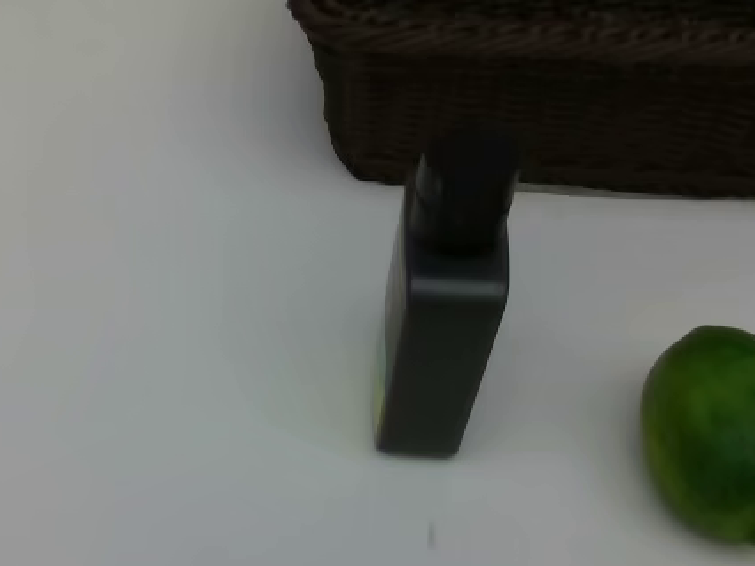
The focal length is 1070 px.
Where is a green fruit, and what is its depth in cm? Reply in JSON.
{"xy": [725, 433], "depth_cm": 38.1}
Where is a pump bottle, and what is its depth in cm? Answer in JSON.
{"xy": [445, 325], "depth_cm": 35.8}
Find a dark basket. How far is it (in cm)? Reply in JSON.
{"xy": [550, 93], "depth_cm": 46.3}
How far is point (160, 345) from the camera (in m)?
0.464
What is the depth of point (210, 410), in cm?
44.5
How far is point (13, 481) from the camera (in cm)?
42.3
